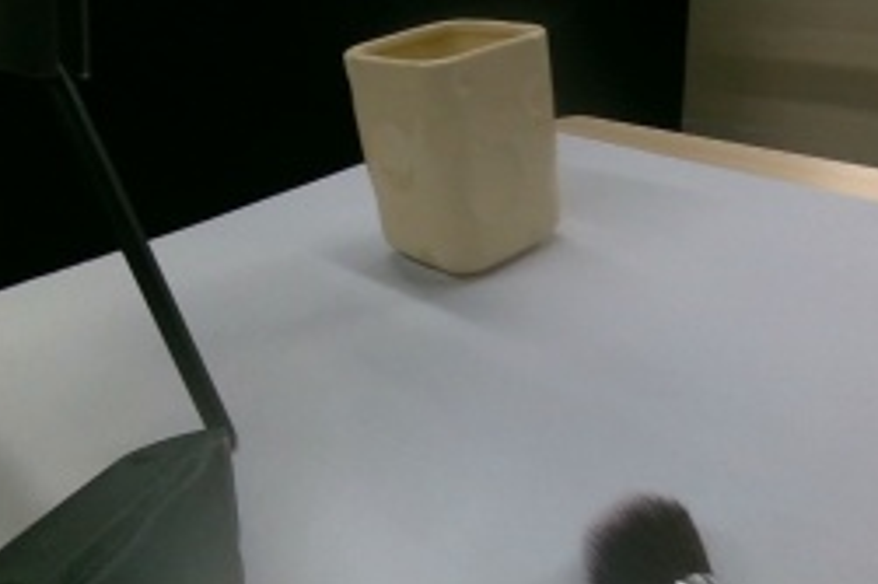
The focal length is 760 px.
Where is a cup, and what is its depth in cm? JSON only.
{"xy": [449, 82], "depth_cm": 33.7}
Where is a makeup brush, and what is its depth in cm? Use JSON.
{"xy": [648, 557], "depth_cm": 20.2}
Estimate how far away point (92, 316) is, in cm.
41.6
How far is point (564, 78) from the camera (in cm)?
115.3
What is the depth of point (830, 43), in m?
1.43
